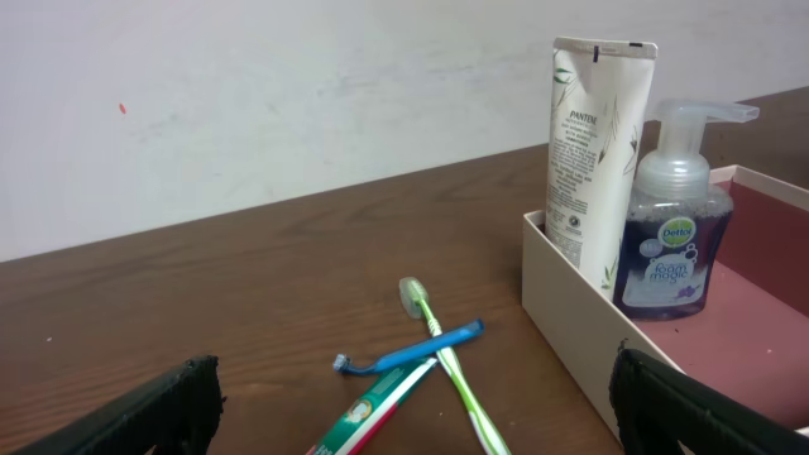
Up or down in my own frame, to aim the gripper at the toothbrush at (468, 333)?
down
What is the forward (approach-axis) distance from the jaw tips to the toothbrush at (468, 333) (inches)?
7.0 inches
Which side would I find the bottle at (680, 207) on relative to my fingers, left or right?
right
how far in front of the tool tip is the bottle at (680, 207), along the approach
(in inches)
7.1 inches
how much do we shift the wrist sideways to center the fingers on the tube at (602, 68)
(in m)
right: 0.107 metres
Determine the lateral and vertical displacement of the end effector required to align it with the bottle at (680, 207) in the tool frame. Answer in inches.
right: 7.2 inches; down: 1.4 inches
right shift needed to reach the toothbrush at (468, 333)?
yes
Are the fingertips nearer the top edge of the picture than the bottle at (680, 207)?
no
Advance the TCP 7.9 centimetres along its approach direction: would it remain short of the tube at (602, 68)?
yes
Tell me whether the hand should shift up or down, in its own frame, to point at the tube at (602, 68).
up
